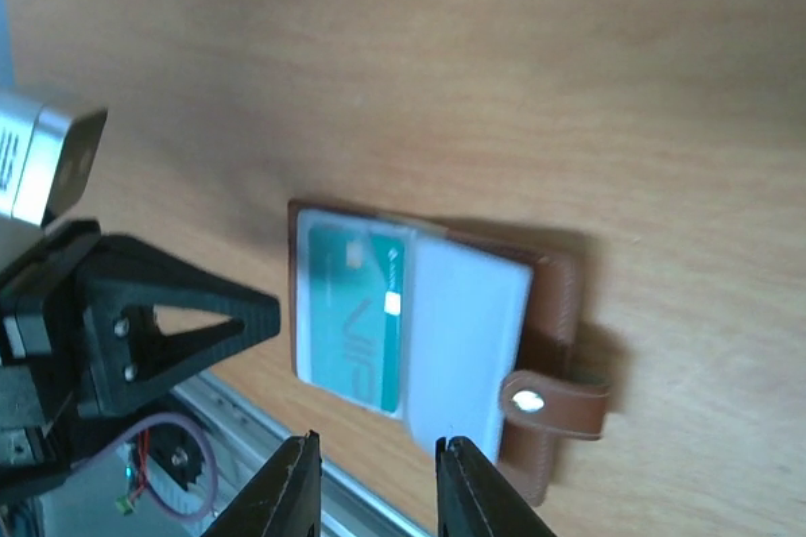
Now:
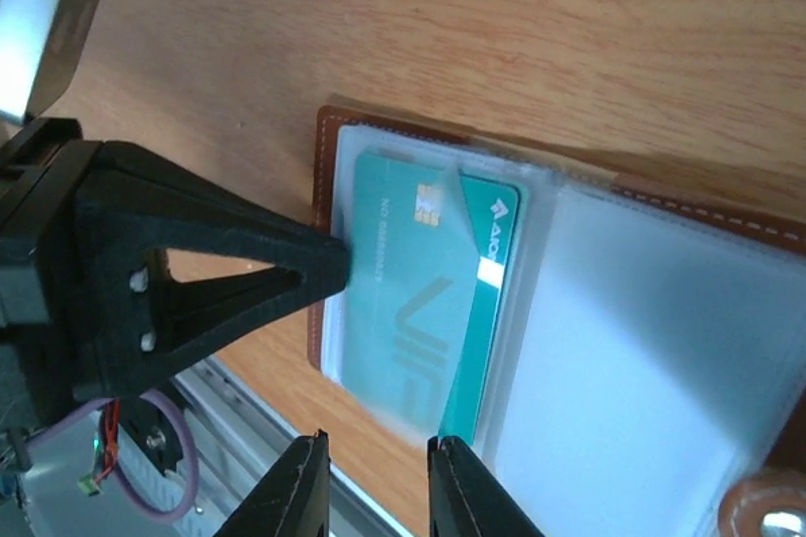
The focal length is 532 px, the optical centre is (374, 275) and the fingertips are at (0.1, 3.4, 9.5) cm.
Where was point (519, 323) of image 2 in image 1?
[410, 323]
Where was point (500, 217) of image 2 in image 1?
[394, 259]
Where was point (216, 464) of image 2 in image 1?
[228, 473]
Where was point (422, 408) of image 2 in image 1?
[365, 386]
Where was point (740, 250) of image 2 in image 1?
[501, 264]
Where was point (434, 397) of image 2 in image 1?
[371, 377]
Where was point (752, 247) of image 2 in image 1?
[505, 262]
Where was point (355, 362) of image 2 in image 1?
[319, 364]
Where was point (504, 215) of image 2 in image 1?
[396, 257]
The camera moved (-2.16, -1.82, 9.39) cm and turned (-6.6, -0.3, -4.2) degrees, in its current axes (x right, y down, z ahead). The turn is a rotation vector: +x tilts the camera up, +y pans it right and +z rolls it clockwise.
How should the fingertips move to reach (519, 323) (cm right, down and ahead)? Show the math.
Match in image 1: (410, 323)
Lens distortion: small
With the camera's turn undone = (410, 323) rotated by (6.6, 0.3, 4.2) degrees = (411, 264)
Parallax in x = 411 - 519 = -108 px
Pixels from centre = 411 - 374 = 37 px
Depth = (focal length * move right - pixels from centre * move ahead) / parallax = (532 * (-2.16) - 37 * 9.39) / (-108) = (-1149.12 - 347.43) / (-108) = -1496.55 / (-108) = 13.9 cm
Right of the camera = (x - centre x) * depth / focal length = (519 - 374) * 13.9 / 532 = 3.8 cm
Down from the camera = (y - centre y) * depth / focal length = (323 - 275) * 13.9 / 532 = 1.3 cm
Offset = (right, down, depth) - fingertips = (3.8, 1.3, 13.9) - (0.1, 3.4, 9.5) = (3.7, -2.1, 4.4) cm
Is that point where the fingertips would close? no
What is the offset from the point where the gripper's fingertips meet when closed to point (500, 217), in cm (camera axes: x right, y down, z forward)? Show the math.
Match in image 1: (394, 259)
Lens distortion: small
With the camera's turn undone = (394, 259) rotated by (6.6, 0.3, 4.2) degrees = (400, 199)
Parallax in x = 400 - 500 = -100 px
Pixels from centre = 400 - 374 = 26 px
Depth = (focal length * move right - pixels from centre * move ahead) / parallax = (532 * (-2.16) - 26 * 9.39) / (-100) = (-1149.12 - 244.14) / (-100) = -1393.26 / (-100) = 13.9 cm
Right of the camera = (x - centre x) * depth / focal length = (500 - 374) * 13.9 / 532 = 3.3 cm
Down from the camera = (y - centre y) * depth / focal length = (217 - 275) * 13.9 / 532 = -1.5 cm
Offset = (right, down, depth) - fingertips = (3.3, -1.5, 13.9) - (0.1, 3.4, 9.5) = (3.2, -4.9, 4.4) cm
Is that point where the fingertips would close? no
